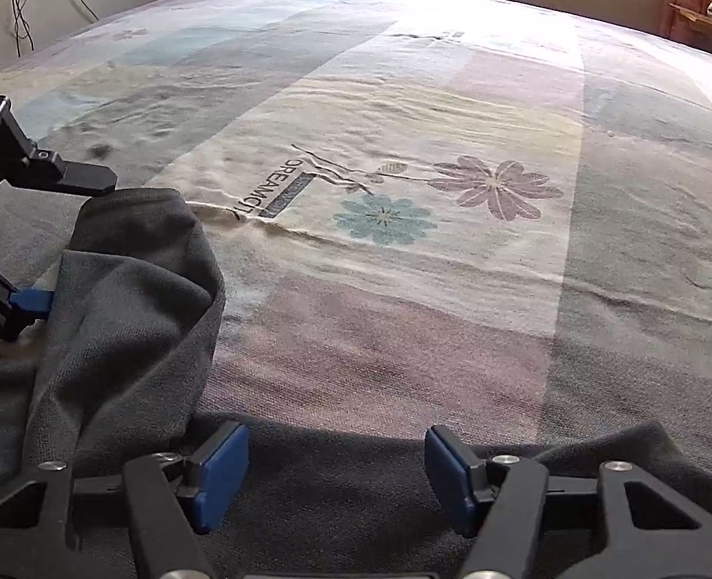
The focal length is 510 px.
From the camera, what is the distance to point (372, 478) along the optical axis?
0.202 metres

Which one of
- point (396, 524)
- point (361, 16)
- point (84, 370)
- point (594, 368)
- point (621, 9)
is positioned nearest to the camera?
point (396, 524)

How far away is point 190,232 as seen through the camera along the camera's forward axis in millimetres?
333

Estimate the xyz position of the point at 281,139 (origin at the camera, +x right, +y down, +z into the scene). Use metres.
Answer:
(-0.071, -0.146, 0.480)

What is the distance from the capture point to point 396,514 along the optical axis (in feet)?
0.628

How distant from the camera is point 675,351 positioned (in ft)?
0.901

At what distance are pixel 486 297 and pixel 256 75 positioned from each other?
0.482 meters

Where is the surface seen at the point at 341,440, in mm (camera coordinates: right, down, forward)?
(-6, 64, 213)

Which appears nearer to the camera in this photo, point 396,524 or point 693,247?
point 396,524

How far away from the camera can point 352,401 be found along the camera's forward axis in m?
0.257

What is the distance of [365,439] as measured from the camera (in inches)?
8.51

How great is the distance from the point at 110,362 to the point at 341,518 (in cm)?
13.9

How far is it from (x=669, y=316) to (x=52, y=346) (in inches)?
15.01

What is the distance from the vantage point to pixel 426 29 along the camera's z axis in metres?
0.838

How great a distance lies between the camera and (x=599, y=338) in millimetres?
285

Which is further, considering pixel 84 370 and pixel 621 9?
pixel 621 9

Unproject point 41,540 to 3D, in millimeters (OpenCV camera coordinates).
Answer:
(-46, 36, 58)

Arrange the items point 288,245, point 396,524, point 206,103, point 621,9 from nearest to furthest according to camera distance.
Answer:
point 396,524 < point 288,245 < point 206,103 < point 621,9

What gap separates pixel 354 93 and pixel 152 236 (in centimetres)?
34.0

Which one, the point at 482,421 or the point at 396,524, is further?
the point at 482,421

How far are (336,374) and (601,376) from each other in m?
0.149

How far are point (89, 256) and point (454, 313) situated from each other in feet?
0.754

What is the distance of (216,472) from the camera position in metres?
0.106
